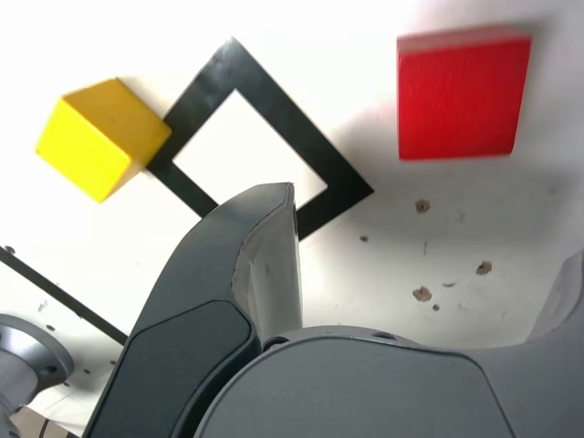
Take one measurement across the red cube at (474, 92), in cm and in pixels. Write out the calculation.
Real size ≈ 4.1 cm
Edge pixels: (397, 92), (523, 92)
Apparent size = 523 - 397 = 126 px
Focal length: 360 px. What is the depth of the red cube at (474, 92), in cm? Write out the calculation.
Distance = focal length * real size / apparent size = 360 * 4.1 / 126 = 11.7 cm
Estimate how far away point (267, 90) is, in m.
0.175
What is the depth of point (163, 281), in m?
0.082
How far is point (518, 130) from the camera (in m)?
0.160
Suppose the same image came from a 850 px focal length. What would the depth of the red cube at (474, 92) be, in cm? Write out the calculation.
Distance = focal length * real size / apparent size = 850 * 4.1 / 126 = 27.7 cm
